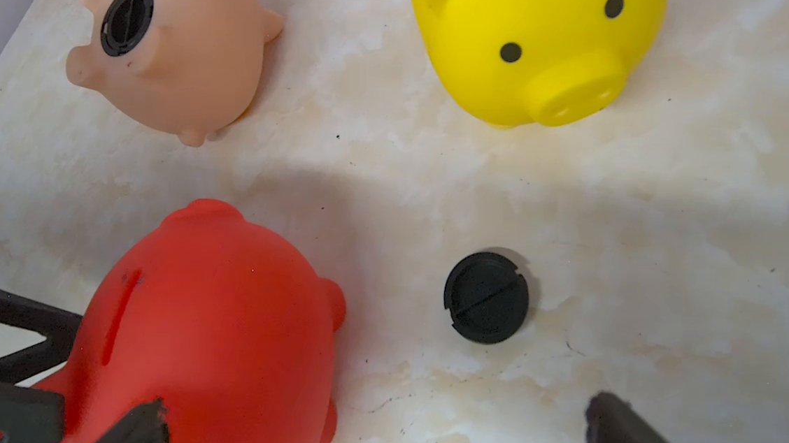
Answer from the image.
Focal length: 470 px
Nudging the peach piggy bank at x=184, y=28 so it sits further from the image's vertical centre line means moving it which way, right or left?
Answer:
left
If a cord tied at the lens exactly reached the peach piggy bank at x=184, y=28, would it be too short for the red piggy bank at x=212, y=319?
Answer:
no
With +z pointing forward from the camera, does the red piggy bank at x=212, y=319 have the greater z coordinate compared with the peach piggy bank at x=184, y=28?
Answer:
no
